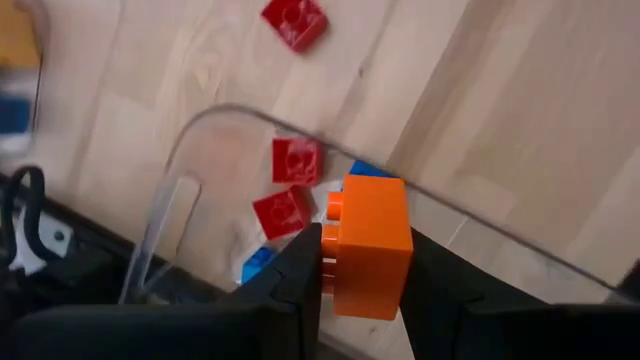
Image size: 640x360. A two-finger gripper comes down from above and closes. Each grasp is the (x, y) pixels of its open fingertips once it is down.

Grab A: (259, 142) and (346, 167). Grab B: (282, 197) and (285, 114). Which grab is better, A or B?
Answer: A

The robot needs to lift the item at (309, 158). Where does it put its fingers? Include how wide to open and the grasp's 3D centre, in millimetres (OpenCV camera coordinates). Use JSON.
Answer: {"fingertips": [[266, 157], [337, 162]], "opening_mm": 54, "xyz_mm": [-16, -17, 241]}

